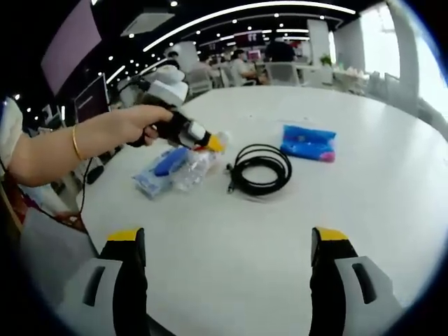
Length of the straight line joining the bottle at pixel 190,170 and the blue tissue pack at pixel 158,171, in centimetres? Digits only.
11.6
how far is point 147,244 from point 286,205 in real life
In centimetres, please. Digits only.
23.8
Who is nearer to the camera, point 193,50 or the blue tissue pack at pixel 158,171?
blue tissue pack at pixel 158,171
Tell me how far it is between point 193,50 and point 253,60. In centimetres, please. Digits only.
341.7
